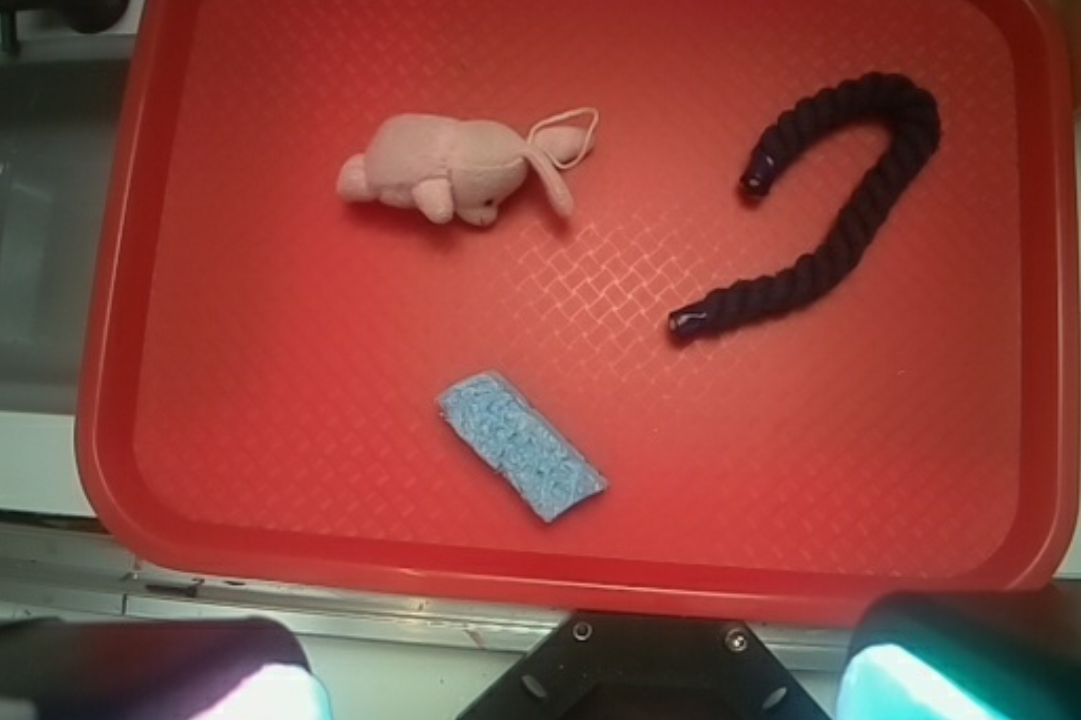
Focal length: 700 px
The sponge near (525,447) less wide than 1.3 cm? Return a boolean.
false
The tray near (1056,310) — depth (centimetres)?
27.8 cm
Tell me which of the grey sink near (7,224) and the bunny near (451,169) sits nearer to the lens.
the bunny
Let me know the length of the sponge near (525,447). I need it in centimetres.
6.9 cm
Based on this photo, what's the distance between the bunny near (451,169) and the tray near (1056,310) (centimetres)?
25.4 cm
